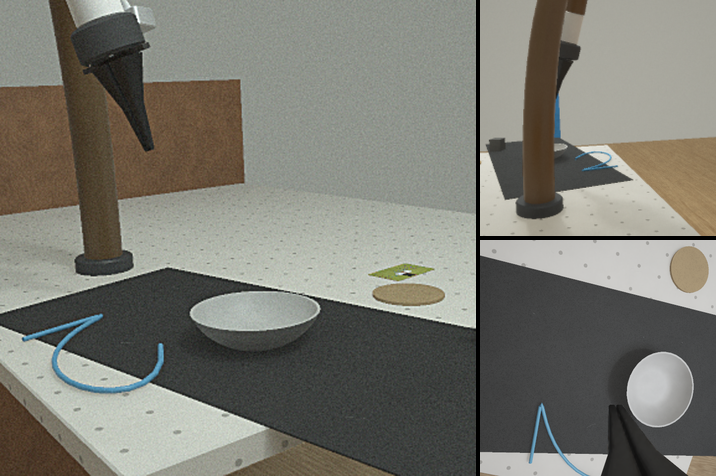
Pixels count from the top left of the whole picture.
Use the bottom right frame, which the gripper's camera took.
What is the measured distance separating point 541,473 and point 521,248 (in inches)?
14.83

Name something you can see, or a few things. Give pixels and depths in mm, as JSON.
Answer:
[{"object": "coaster", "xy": [689, 269], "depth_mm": 392}, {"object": "bowl", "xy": [660, 389], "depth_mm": 387}]

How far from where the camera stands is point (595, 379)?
35.0 cm

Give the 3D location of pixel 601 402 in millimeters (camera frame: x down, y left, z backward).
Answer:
(81, -6, -356)

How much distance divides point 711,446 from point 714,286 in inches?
13.57

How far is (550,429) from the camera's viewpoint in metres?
0.327

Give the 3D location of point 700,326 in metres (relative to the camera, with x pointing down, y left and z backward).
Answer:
(-0.065, -0.210, -0.411)

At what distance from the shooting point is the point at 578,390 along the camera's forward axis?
1.120 ft

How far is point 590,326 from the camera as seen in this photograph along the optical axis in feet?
1.118

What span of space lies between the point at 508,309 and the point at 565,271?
0.113 m

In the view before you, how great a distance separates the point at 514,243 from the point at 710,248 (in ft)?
1.244

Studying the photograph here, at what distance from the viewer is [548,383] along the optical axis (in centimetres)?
32.4

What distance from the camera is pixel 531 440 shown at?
0.322m

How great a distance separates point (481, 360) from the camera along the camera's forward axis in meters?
0.291

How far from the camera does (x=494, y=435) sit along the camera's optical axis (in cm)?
30.4
